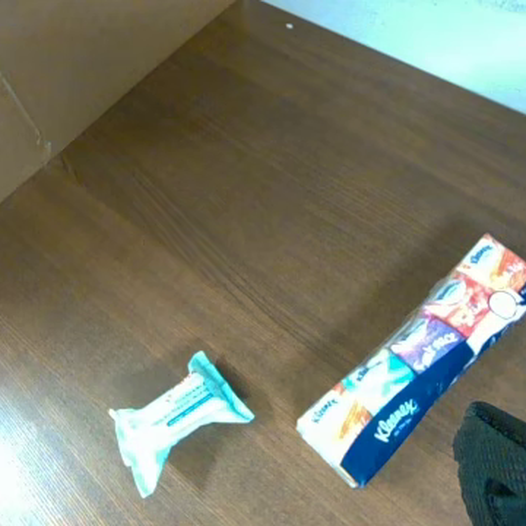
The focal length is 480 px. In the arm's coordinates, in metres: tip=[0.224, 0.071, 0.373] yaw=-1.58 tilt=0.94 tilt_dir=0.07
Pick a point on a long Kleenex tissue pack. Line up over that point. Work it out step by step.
Long Kleenex tissue pack: at (358, 424)
Spot straight below the gripper: (268, 492)
Gap right in the picture: about 0.080 m
Gap up in the picture: about 0.052 m
Picture right, in the arm's axes = (cos(yaw), sin(yaw)) = (cos(-1.58), sin(-1.58)) = (-0.009, -1.000)
Picture up, in the arm's axes = (-sin(yaw), cos(yaw)) = (1.000, -0.009)
Move = gap right * picture right + gap up * picture up = 0.080 * (-0.009, -1.000) + 0.052 * (1.000, -0.009) = (0.051, -0.080) m
Target = tip + move = (0.224, 0.071) + (0.051, -0.080) = (0.275, -0.009) m
Length of the move = sqrt(0.051^2 + (-0.080)^2) = 0.095 m
Lined up already (within 0.02 m)? 0.095 >= 0.02, so no
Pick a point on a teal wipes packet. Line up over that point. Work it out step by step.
Teal wipes packet: at (199, 402)
Spot straight below the gripper: (268, 492)
Gap right in the picture: about -0.061 m
Gap up in the picture: about 0.074 m
Picture right, in the arm's axes = (cos(yaw), sin(yaw)) = (cos(-1.58), sin(-1.58)) = (-0.009, -1.000)
Picture up, in the arm's axes = (-sin(yaw), cos(yaw)) = (1.000, -0.009)
Move = gap right * picture right + gap up * picture up = -0.061 * (-0.009, -1.000) + 0.074 * (1.000, -0.009) = (0.075, 0.060) m
Target = tip + move = (0.224, 0.071) + (0.075, 0.060) = (0.299, 0.131) m
Length of the move = sqrt(0.075^2 + 0.060^2) = 0.096 m
Lined up already (within 0.02 m)? 0.096 >= 0.02, so no
